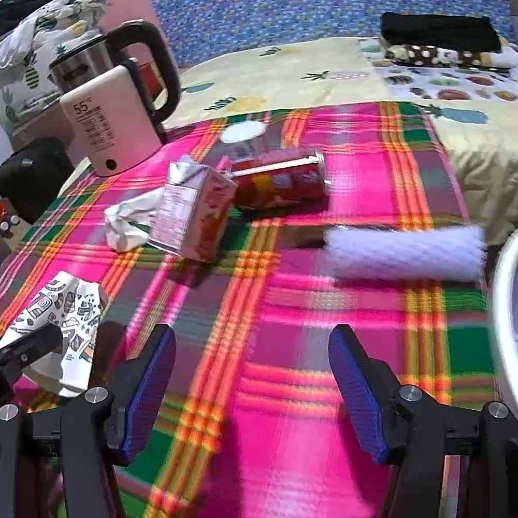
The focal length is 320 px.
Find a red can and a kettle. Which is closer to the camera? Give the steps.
Red can: at (289, 176), depth ≈ 25.7 cm
Kettle: at (105, 101), depth ≈ 39.5 cm
Depths: 25.7 < 39.5
Closer to the camera: red can
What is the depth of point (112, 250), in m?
0.323
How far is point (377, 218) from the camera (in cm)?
24.9
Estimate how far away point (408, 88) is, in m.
0.636
